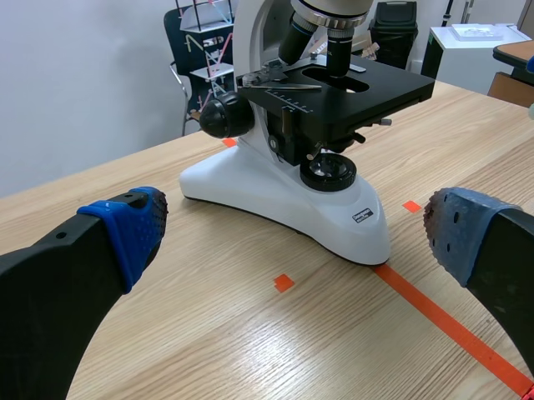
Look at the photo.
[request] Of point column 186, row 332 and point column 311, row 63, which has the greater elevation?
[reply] point column 311, row 63
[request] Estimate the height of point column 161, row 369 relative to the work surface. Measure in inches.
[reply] ~0.0 in
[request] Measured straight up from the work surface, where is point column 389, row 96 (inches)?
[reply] ~7.3 in
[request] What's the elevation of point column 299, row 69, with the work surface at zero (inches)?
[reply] ~7.3 in
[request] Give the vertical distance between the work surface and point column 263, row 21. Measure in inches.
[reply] ~9.0 in
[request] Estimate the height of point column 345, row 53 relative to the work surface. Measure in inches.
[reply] ~8.3 in
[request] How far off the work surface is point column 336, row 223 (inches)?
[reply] ~2.2 in
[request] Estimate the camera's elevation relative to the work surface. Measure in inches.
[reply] ~11.9 in
